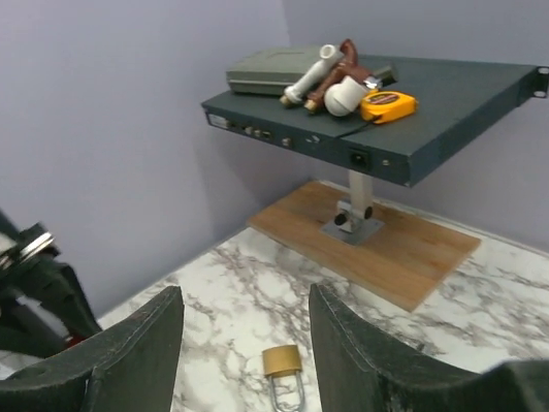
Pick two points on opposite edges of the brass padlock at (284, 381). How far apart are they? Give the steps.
Physical span ~ 4.6 cm
Edges: (269, 383), (300, 379)
Apparent span = sqrt((300 - 269)**2 + (383 - 379)**2) = 31 px
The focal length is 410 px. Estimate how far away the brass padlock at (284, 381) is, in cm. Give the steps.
Depth = focal length * physical span / apparent span = 410 * 4.6 / 31 = 60.8 cm
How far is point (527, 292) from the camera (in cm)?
64.2
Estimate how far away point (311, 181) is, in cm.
109.7
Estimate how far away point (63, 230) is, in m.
0.739
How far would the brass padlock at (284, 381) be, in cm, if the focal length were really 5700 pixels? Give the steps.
Depth = focal length * physical span / apparent span = 5700 * 4.6 / 31 = 845.8 cm
